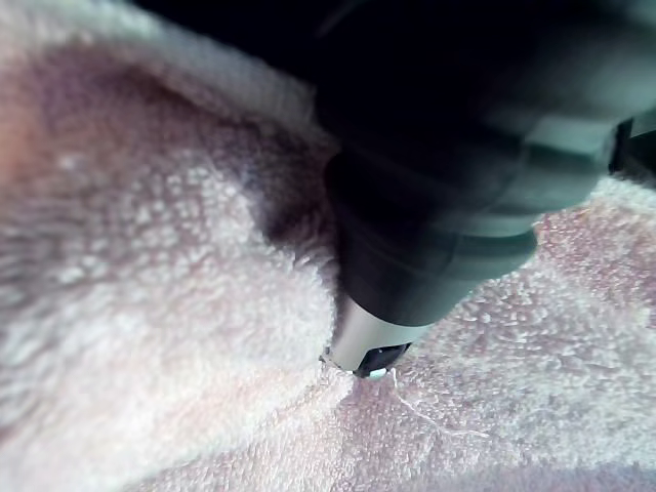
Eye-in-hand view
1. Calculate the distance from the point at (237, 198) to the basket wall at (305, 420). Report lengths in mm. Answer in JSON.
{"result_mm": null}
